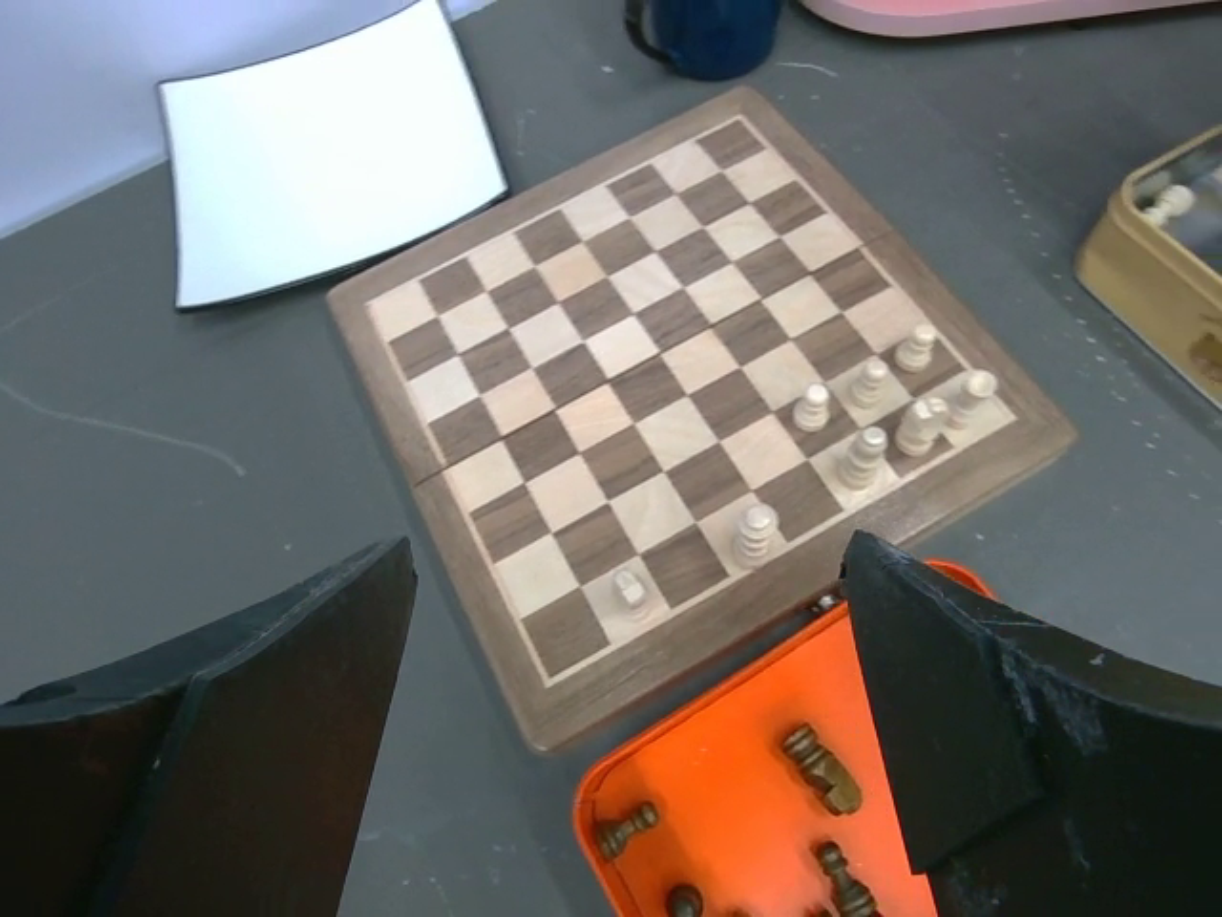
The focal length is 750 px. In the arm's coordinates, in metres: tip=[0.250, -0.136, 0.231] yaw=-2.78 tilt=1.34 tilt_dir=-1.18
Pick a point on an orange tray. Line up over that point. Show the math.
Orange tray: pixel (736, 831)
Spot straight below the gripper: (685, 713)
Offset right in the picture ≈ 0.020 m
Offset up in the picture ≈ -0.048 m
Picture right, in the arm's axes = (cos(yaw), sin(yaw)) = (cos(-2.78), sin(-2.78)) = (-0.935, -0.354)
Picture up, in the arm's axes = (-sin(yaw), cos(yaw)) = (0.354, -0.935)
Move = offset right × picture right + offset up × picture up = 0.020 × (-0.935, -0.354) + (-0.048) × (0.354, -0.935) = (-0.036, 0.038) m
Target = tip + move = (0.250, -0.136) + (-0.036, 0.038) = (0.214, -0.098) m
Length of the move = √((-0.036)² + 0.038²) = 0.052 m
Lined up before the move (within 0.02 m)? 0.052 ≥ 0.02, so no
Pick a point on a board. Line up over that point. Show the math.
Board: pixel (587, 362)
Spot straight below the gripper: (685, 713)
Offset right in the picture ≈ -0.044 m
Offset up in the picture ≈ 0.172 m
Picture right, in the arm's axes = (cos(yaw), sin(yaw)) = (cos(-2.78), sin(-2.78)) = (-0.935, -0.354)
Picture up, in the arm's axes = (-sin(yaw), cos(yaw)) = (0.354, -0.935)
Move = offset right × picture right + offset up × picture up = -0.044 × (-0.935, -0.354) + 0.172 × (0.354, -0.935) = (0.102, -0.145) m
Target = tip + move = (0.250, -0.136) + (0.102, -0.145) = (0.352, -0.281) m
Length of the move = √(0.102² + (-0.145)²) = 0.177 m
Lined up before the move (within 0.02 m)? 0.177 ≥ 0.02, so no
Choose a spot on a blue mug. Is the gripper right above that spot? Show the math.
Blue mug: pixel (715, 39)
Spot straight below the gripper: (685, 713)
Offset right in the picture ≈ 0.034 m
Offset up in the picture ≈ 0.399 m
Picture right, in the arm's axes = (cos(yaw), sin(yaw)) = (cos(-2.78), sin(-2.78)) = (-0.935, -0.354)
Picture up, in the arm's axes = (-sin(yaw), cos(yaw)) = (0.354, -0.935)
Move = offset right × picture right + offset up × picture up = 0.034 × (-0.935, -0.354) + 0.399 × (0.354, -0.935) = (0.109, -0.385) m
Target = tip + move = (0.250, -0.136) + (0.109, -0.385) = (0.359, -0.521) m
Length of the move = √(0.109² + (-0.385)²) = 0.400 m
Lined up (within 0.02 m)? 0.400 ≥ 0.02, so no
